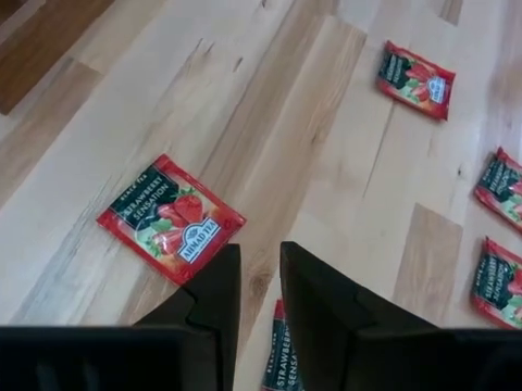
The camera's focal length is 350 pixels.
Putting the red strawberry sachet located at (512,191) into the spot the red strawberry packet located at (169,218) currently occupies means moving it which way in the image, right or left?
Left
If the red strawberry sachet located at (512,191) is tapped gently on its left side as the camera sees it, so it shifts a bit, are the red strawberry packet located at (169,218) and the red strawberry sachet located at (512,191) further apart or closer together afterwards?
Further apart
